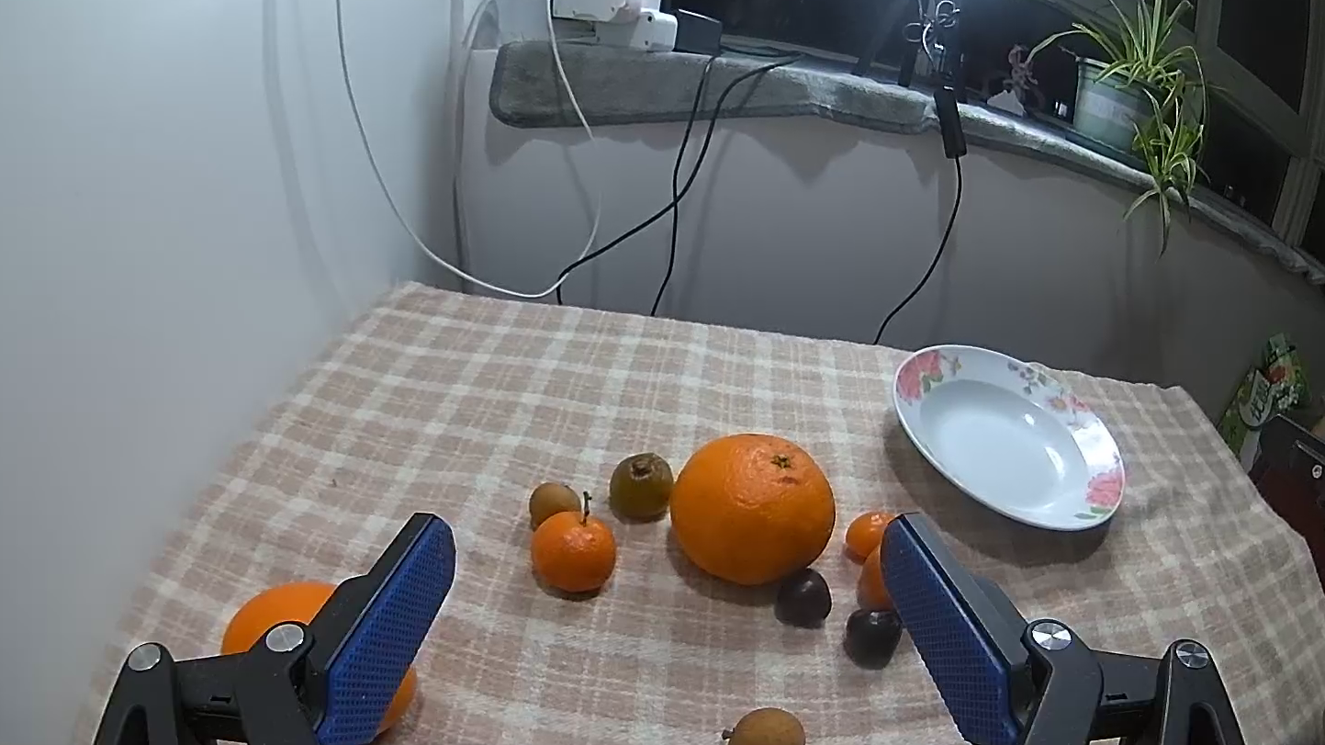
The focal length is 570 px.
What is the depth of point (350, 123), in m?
0.348
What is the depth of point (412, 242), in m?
0.492
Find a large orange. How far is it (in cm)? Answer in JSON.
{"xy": [753, 521], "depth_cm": 22.2}
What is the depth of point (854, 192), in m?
0.529
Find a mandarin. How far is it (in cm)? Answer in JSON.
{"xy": [574, 553], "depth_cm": 22.6}
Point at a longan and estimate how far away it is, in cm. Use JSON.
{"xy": [765, 742], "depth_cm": 16.0}
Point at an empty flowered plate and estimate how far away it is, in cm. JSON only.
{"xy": [1095, 486], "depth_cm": 28.1}
